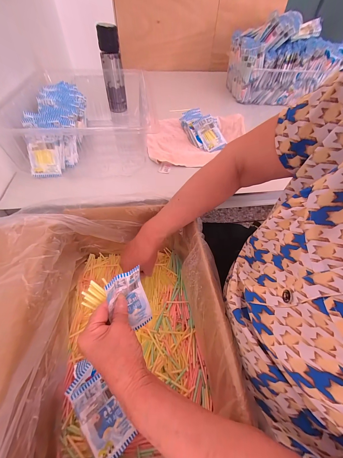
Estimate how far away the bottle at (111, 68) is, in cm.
69.1
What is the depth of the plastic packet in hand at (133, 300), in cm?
30.2
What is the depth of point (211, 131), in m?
0.586
